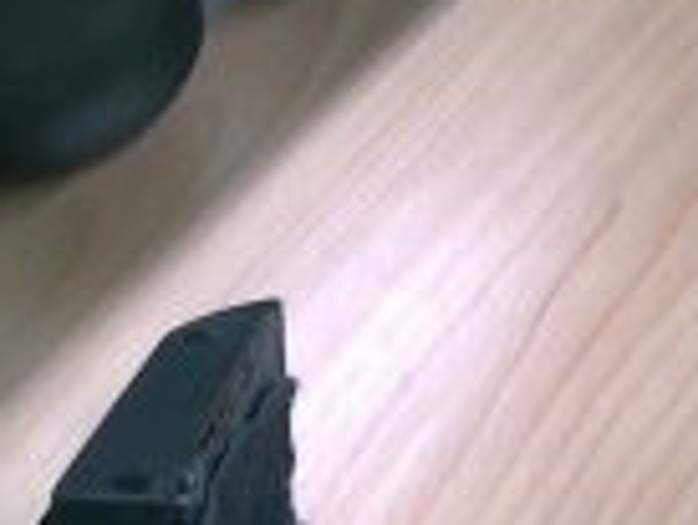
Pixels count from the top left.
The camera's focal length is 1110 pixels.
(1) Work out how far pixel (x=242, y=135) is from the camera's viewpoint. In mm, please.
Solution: 279
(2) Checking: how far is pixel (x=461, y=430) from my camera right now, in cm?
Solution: 24.3
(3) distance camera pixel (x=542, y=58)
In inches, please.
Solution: 12.0
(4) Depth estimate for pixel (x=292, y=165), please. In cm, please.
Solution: 27.6
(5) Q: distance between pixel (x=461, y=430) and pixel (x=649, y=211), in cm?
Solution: 8.3
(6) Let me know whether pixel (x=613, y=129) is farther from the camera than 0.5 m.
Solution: No
